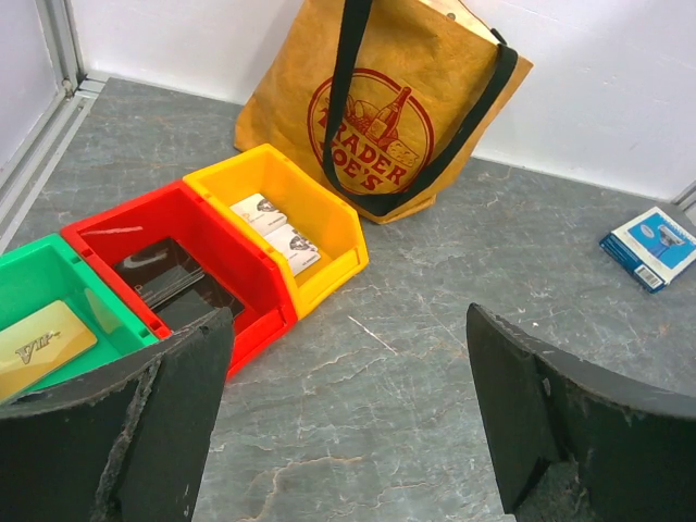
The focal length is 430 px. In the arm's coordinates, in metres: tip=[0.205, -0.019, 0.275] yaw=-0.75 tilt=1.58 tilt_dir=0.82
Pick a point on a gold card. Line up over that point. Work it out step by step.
Gold card: pixel (51, 336)
Spot straight below the gripper: (260, 493)
Offset right in the picture ≈ -0.194 m
Offset up in the picture ≈ 0.107 m
Picture right, in the arm's axes = (cos(yaw), sin(yaw)) = (cos(-0.75), sin(-0.75)) = (0.732, -0.682)
Picture up, in the arm's axes = (-sin(yaw), cos(yaw)) = (0.682, 0.732)
Move = offset right · picture right + offset up · picture up = -0.194 · (0.732, -0.682) + 0.107 · (0.682, 0.732) = (-0.069, 0.211) m
Target = tip + move = (0.205, -0.019) + (-0.069, 0.211) = (0.136, 0.192) m
Length of the move = √((-0.069)² + 0.211²) = 0.222 m
Already lined up (within 0.02 m)? 0.222 ≥ 0.02, so no
